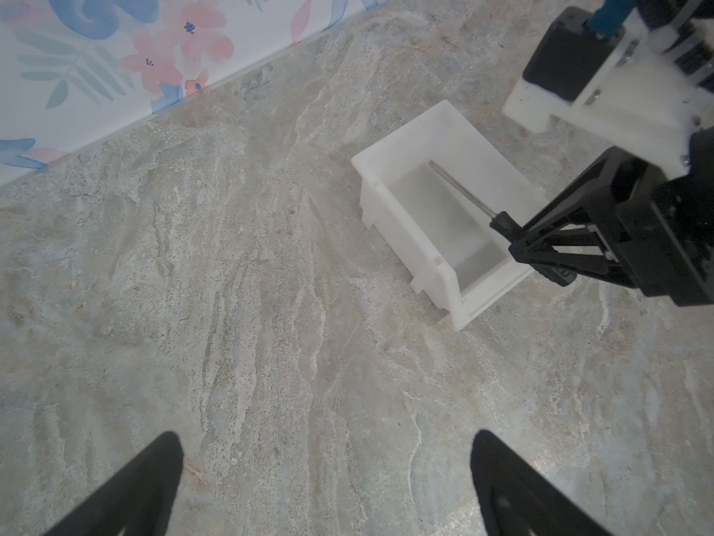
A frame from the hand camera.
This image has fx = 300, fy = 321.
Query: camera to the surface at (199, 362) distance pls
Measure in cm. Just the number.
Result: 29.4
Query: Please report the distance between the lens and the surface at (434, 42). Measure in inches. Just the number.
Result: 17.1
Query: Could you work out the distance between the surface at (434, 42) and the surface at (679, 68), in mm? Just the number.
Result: 357
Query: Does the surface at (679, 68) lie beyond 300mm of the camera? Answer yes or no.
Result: No.
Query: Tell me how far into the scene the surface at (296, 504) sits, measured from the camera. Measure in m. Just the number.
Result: 0.265
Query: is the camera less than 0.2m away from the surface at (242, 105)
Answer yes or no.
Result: No.
